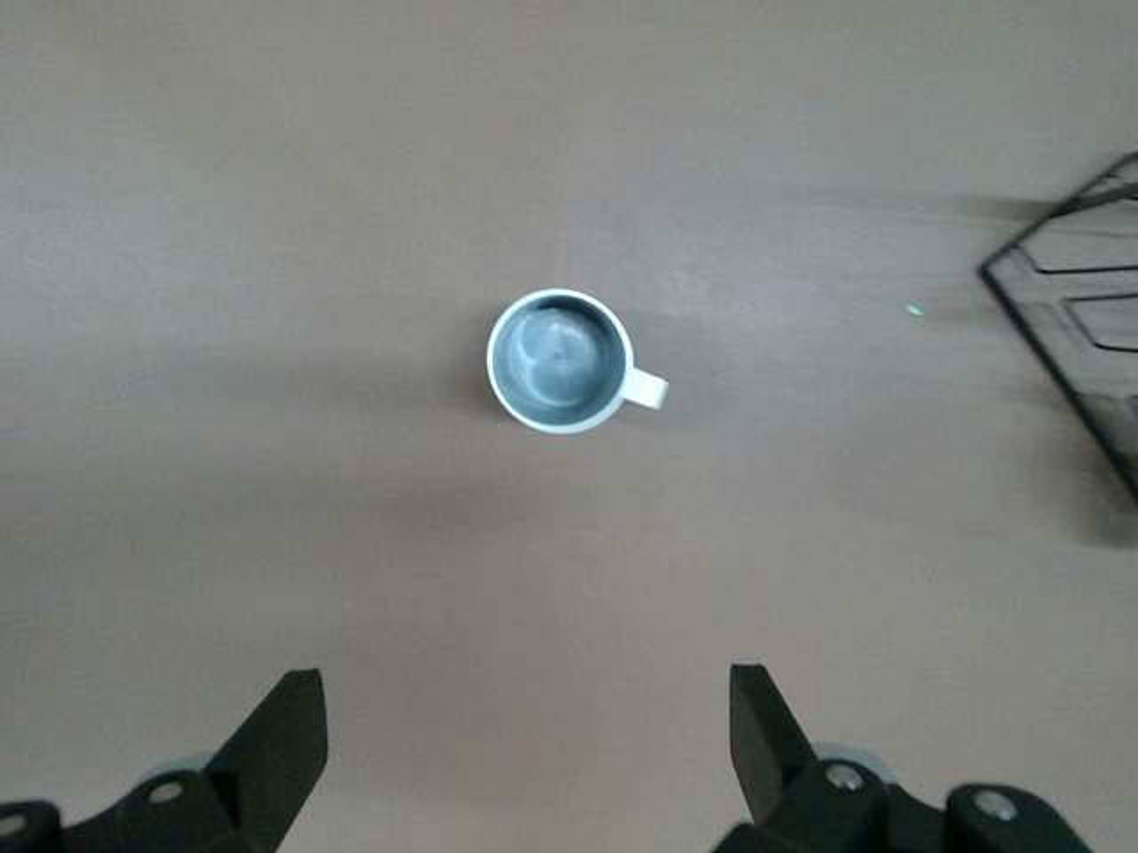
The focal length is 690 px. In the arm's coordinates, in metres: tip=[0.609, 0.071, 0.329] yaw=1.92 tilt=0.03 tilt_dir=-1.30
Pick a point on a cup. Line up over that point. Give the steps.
Cup: pixel (559, 350)
Where the gripper would land: (569, 460)
Error right in the picture ≈ -0.006 m
Error up in the picture ≈ 0.078 m
Picture right, in the arm's axes = (cos(yaw), sin(yaw)) = (cos(1.92), sin(1.92)) = (-0.342, 0.940)
Picture up, in the arm's axes = (-sin(yaw), cos(yaw)) = (-0.940, -0.342)
Move = error right * picture right + error up * picture up = -0.006 * (-0.342, 0.940) + 0.078 * (-0.940, -0.342) = (-0.071, -0.032) m
New position = tip + move = (0.609, 0.071) + (-0.071, -0.032) = (0.538, 0.039) m
Length of the move = sqrt((-0.071)^2 + (-0.032)^2) = 0.078 m
Lined up before moving (within 0.02 m)? 0.078 >= 0.02, so no
